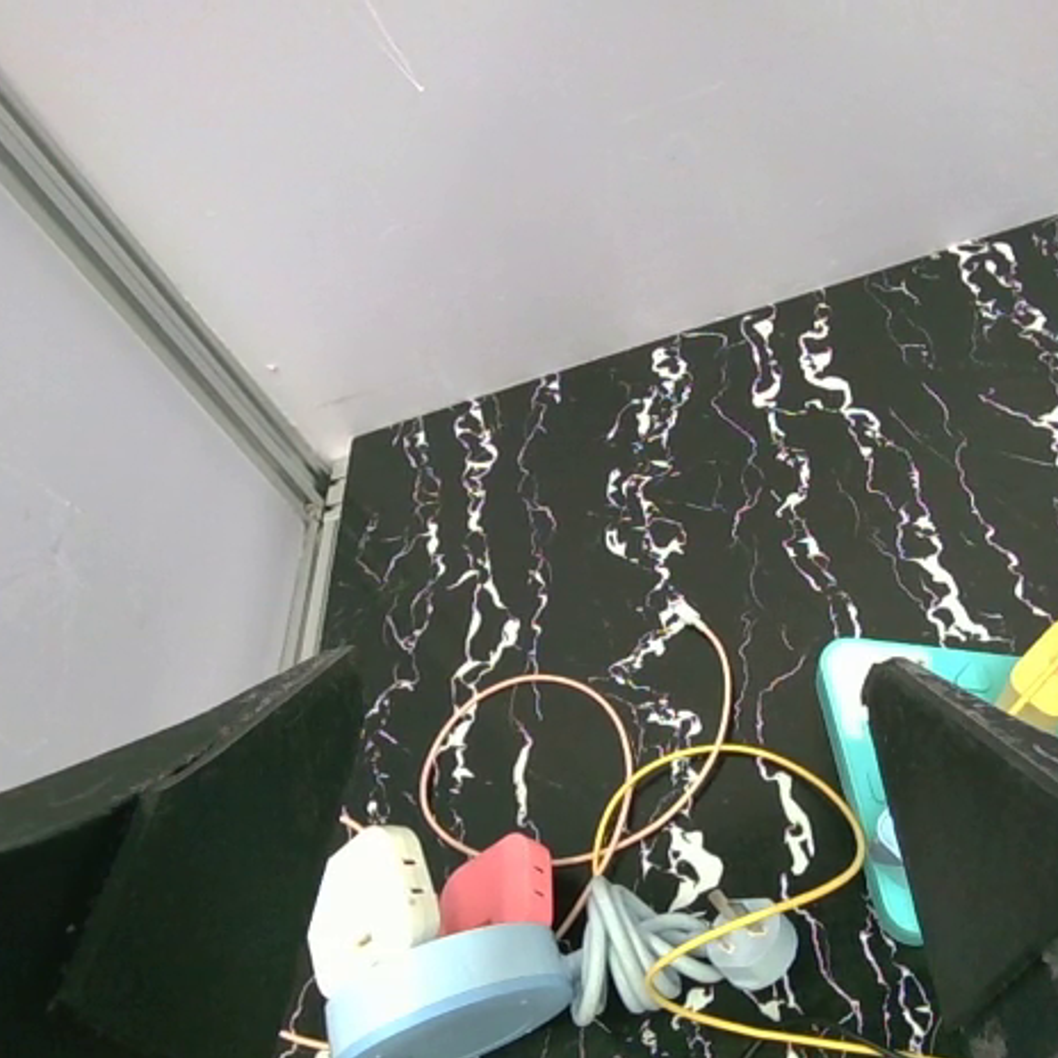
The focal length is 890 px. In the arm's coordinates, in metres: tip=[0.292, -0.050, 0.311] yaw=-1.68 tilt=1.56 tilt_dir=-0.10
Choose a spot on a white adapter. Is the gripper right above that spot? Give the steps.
White adapter: at (377, 910)
Spot straight below the gripper: (840, 1042)
Gap right in the picture ≈ -0.168 m
Gap up in the picture ≈ 0.039 m
Picture right, in the arm's axes = (cos(yaw), sin(yaw)) = (cos(-1.68), sin(-1.68)) = (-0.109, -0.994)
Picture up, in the arm's axes = (-sin(yaw), cos(yaw)) = (0.994, -0.109)
Move = gap right * picture right + gap up * picture up = -0.168 * (-0.109, -0.994) + 0.039 * (0.994, -0.109) = (0.057, 0.163) m
New position = tip + move = (0.292, -0.050) + (0.057, 0.163) = (0.349, 0.113) m
Distance to move = sqrt(0.057^2 + 0.163^2) = 0.173 m
Lined up (within 0.02 m)? 0.173 >= 0.02, so no
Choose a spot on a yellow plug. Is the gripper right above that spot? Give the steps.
Yellow plug: at (1050, 682)
Spot straight below the gripper: (840, 1042)
Gap right in the picture ≈ 0.109 m
Gap up in the picture ≈ 0.110 m
Picture right, in the arm's axes = (cos(yaw), sin(yaw)) = (cos(-1.68), sin(-1.68)) = (-0.109, -0.994)
Picture up, in the arm's axes = (-sin(yaw), cos(yaw)) = (0.994, -0.109)
Move = gap right * picture right + gap up * picture up = 0.109 * (-0.109, -0.994) + 0.110 * (0.994, -0.109) = (0.097, -0.120) m
New position = tip + move = (0.292, -0.050) + (0.097, -0.120) = (0.389, -0.170) m
Distance to move = sqrt(0.097^2 + (-0.120)^2) = 0.154 m
Lined up (within 0.02 m)? 0.154 >= 0.02, so no
